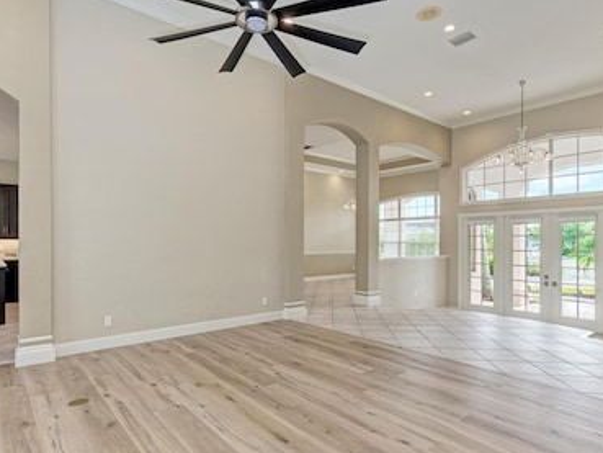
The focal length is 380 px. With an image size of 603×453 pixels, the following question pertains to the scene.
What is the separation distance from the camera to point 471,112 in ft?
26.1

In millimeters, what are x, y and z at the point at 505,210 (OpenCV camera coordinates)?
(4132, -315, 7825)

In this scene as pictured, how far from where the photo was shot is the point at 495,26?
4.92 meters

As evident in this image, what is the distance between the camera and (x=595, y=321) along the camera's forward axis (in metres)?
6.66

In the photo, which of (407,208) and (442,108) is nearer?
(442,108)

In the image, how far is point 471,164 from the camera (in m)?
8.43

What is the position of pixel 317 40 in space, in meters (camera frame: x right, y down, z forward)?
(0.14, -1.54, 3.24)

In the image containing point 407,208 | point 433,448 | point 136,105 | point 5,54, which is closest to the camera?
point 433,448

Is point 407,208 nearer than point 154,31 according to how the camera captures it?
No

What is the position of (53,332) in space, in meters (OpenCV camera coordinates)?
(-2.58, 1.11, 3.93)

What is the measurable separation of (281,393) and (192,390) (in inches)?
29.9

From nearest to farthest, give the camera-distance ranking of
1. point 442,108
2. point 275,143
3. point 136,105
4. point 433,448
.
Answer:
1. point 433,448
2. point 136,105
3. point 275,143
4. point 442,108

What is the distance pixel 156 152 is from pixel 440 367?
13.2 ft

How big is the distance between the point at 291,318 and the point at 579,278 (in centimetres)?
522

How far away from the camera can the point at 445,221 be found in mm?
8809

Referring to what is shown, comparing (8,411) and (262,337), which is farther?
(262,337)

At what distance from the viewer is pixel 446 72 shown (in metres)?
6.22

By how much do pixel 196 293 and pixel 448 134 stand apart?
671 cm

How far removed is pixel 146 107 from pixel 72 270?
6.77 feet

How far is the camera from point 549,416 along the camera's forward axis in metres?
2.75

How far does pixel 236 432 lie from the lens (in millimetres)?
2496

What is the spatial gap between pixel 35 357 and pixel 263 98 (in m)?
4.32

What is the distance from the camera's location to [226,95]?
211 inches
